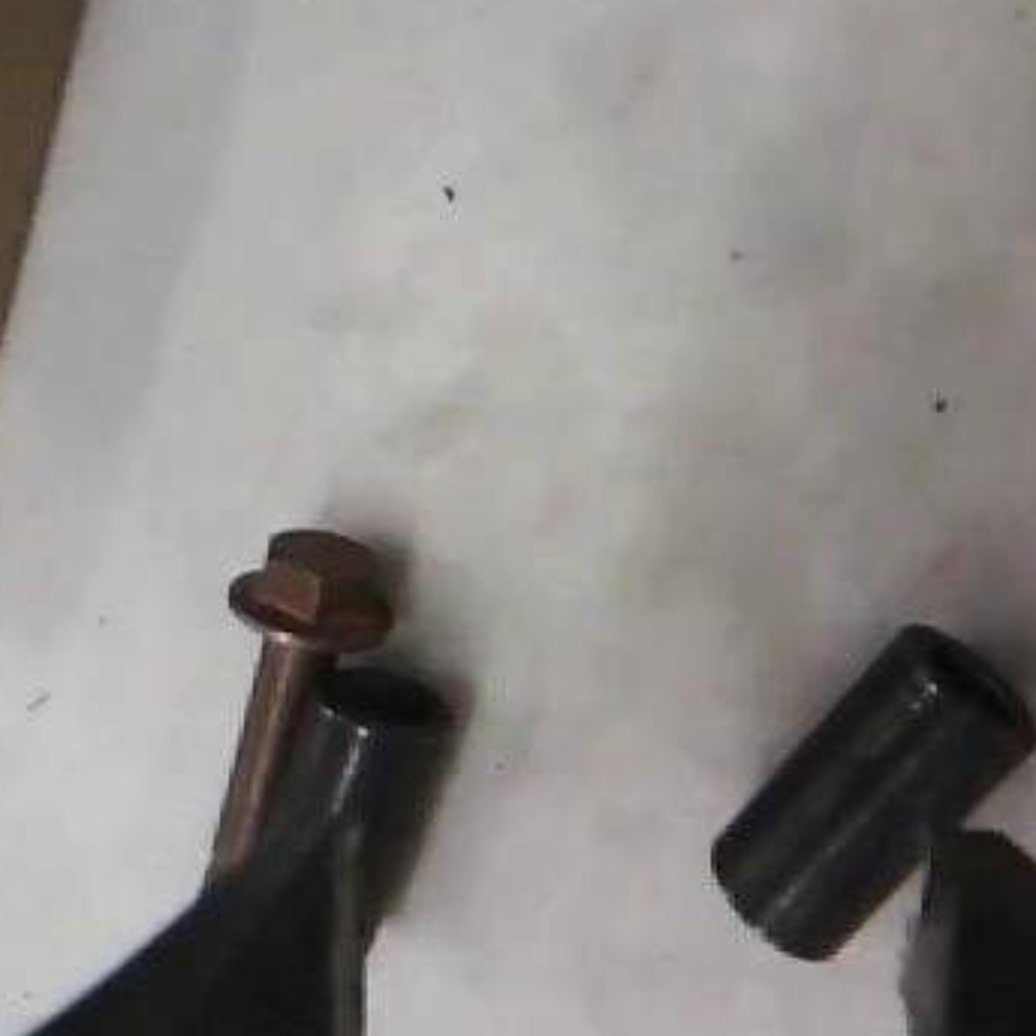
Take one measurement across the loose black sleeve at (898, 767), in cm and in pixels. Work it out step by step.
Real size ≈ 3.7 cm
Edges: (755, 928), (989, 665)
Apparent size = √((989 − 755)² + (928 − 665)²) = 352 px
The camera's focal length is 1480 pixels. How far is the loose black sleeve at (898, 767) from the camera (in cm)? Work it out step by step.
Depth = focal length × real size ÷ apparent size = 1480 × 3.7 ÷ 352 = 15.6 cm
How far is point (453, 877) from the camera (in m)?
0.191
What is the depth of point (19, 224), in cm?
20.9
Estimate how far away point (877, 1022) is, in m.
0.167
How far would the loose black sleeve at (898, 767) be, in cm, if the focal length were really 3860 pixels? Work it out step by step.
Depth = focal length × real size ÷ apparent size = 3860 × 3.7 ÷ 352 = 40.6 cm
